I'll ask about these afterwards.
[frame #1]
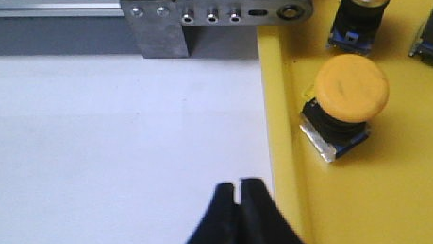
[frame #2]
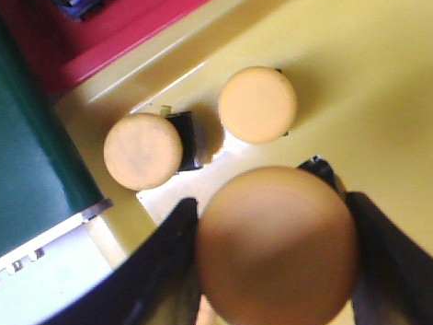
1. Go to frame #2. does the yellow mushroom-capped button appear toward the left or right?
Left
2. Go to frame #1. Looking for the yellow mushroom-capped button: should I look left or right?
Right
